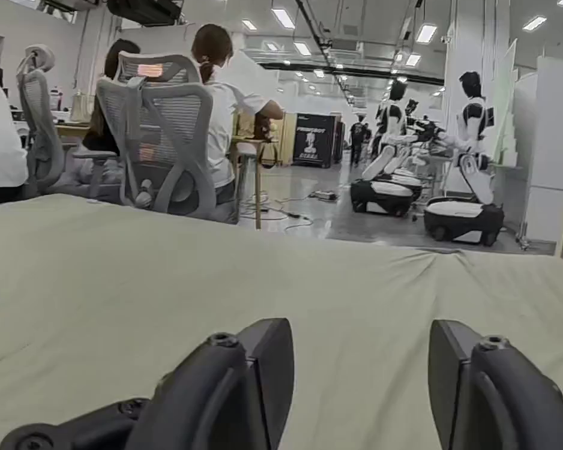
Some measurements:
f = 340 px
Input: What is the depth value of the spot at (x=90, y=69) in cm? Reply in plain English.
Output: Seen from the camera, the spot at (x=90, y=69) lies at a depth of 611 cm.
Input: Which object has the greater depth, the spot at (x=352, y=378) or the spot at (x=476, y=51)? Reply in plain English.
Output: Seen from the camera, of the spot at (x=352, y=378) and the spot at (x=476, y=51) the further one is the spot at (x=476, y=51).
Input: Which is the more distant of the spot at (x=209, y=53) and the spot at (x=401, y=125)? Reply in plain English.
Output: Of the pair the spot at (x=209, y=53) and the spot at (x=401, y=125), the one farther out is the spot at (x=401, y=125).
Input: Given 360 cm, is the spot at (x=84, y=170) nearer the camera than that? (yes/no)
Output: yes
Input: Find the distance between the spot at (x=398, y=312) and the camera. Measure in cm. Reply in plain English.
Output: Seen from the camera, the spot at (x=398, y=312) lies at a depth of 61 cm.
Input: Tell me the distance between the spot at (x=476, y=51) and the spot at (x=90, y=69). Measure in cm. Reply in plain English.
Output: Measured point to point, the spot at (x=476, y=51) and the spot at (x=90, y=69) are 755 cm apart.
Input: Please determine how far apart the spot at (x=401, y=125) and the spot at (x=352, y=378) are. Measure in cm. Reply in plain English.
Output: A string stretched from the spot at (x=401, y=125) to the spot at (x=352, y=378) would measure 341 cm.
